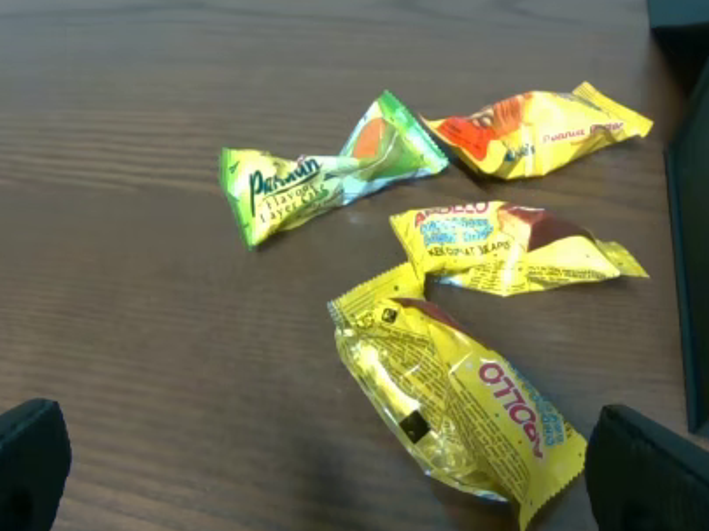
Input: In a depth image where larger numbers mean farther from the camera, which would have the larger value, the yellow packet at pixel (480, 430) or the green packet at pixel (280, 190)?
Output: the green packet
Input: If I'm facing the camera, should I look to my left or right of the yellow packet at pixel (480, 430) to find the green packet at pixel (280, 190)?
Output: right
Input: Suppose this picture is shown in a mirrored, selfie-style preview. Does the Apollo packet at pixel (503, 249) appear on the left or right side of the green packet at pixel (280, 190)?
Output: left
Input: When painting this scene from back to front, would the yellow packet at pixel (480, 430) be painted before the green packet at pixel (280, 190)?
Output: no
